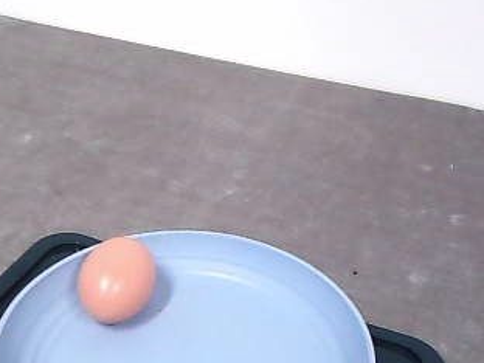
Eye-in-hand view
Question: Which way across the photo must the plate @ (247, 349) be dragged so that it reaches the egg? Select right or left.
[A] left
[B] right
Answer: A

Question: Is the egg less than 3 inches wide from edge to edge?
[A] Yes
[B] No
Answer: A

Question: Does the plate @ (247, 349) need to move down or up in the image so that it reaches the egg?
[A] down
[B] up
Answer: B

